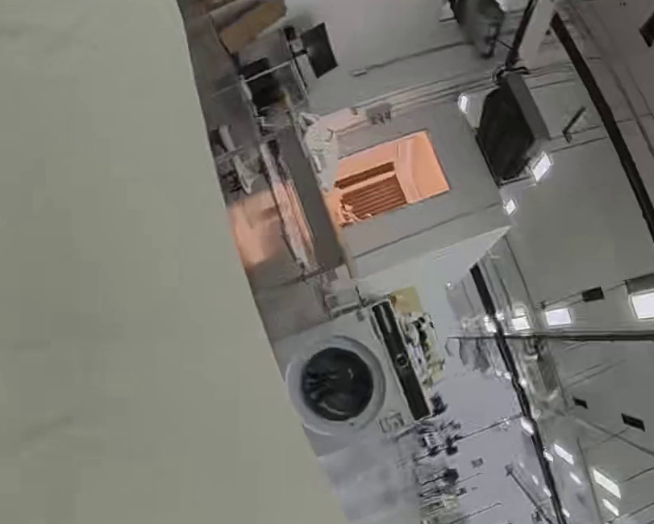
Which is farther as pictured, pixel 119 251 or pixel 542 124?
pixel 542 124

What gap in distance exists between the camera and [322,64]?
598.7cm

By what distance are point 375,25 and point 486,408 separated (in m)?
6.618

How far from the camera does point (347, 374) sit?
2.147 meters

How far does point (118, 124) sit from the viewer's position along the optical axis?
0.598m

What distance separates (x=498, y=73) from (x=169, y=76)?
634.6cm

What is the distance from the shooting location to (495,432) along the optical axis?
7.437 m

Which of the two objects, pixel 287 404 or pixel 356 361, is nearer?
pixel 287 404

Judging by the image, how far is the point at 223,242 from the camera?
0.908 meters

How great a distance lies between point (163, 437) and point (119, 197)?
11.60 inches

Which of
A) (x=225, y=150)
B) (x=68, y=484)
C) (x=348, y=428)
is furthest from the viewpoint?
(x=225, y=150)

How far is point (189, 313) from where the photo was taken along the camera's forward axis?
0.627 m

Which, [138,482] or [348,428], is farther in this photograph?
[348,428]

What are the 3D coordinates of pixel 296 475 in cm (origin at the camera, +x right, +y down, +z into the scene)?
(-6.3, 36.6, 74.2)

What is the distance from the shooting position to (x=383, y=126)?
23.876ft

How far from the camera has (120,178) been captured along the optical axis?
0.565 m

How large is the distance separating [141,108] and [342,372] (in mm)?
1691

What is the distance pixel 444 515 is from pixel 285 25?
8.281 metres

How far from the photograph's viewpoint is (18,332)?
30.1 centimetres

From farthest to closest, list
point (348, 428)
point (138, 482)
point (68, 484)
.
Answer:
1. point (348, 428)
2. point (138, 482)
3. point (68, 484)

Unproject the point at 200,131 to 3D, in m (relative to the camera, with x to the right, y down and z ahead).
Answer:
(-0.295, -0.303, 1.022)

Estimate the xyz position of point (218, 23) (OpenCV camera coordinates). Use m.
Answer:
(-1.391, -2.912, 5.143)

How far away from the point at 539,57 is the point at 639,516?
732.9 centimetres
